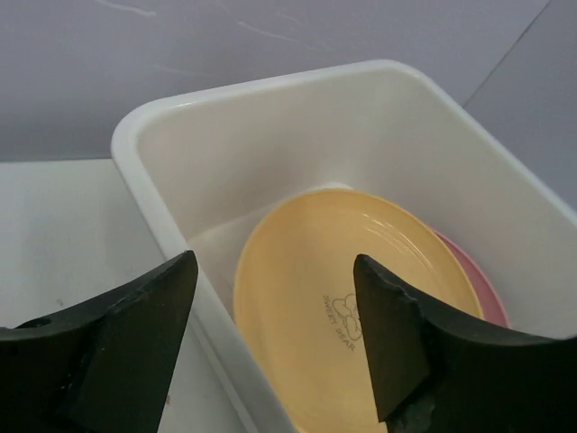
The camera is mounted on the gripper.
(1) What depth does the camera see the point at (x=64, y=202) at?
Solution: The point at (x=64, y=202) appears at a camera distance of 33.6 cm.
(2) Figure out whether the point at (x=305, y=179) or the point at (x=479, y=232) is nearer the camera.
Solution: Of the point at (x=479, y=232) and the point at (x=305, y=179), the lower depth value goes to the point at (x=479, y=232).
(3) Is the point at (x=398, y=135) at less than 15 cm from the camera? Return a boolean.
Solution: false
